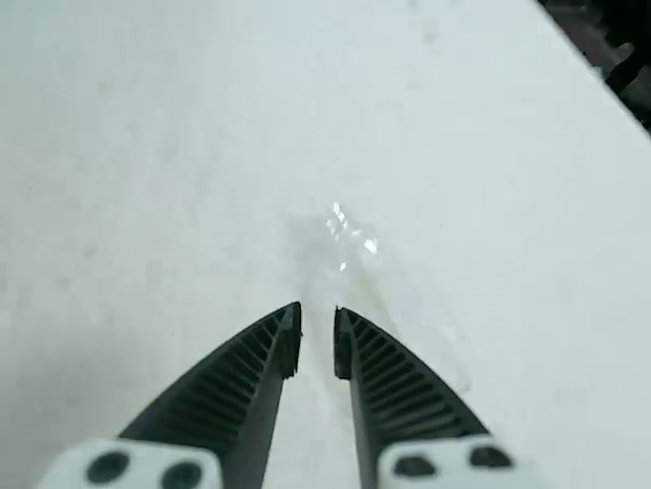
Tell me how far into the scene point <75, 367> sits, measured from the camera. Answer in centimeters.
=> 20.3
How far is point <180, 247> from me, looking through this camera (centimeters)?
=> 24.4
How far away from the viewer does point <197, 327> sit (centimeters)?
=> 22.6
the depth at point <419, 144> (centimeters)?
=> 33.3
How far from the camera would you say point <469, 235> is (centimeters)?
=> 30.2
